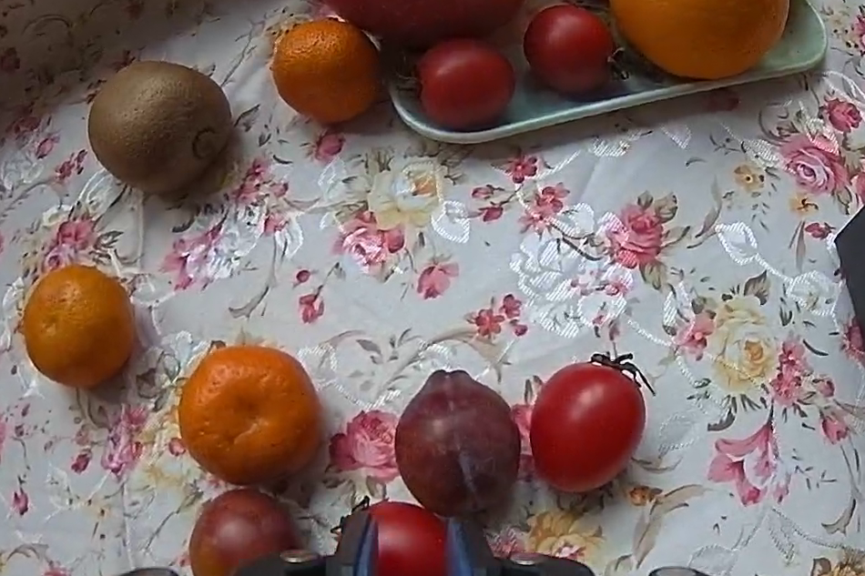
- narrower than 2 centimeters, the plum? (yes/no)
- no
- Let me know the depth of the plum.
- 18.0 centimeters
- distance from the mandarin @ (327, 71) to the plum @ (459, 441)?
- 13.7 centimeters
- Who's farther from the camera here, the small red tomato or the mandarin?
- the mandarin
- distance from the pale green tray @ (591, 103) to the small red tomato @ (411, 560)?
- 17.4 centimeters
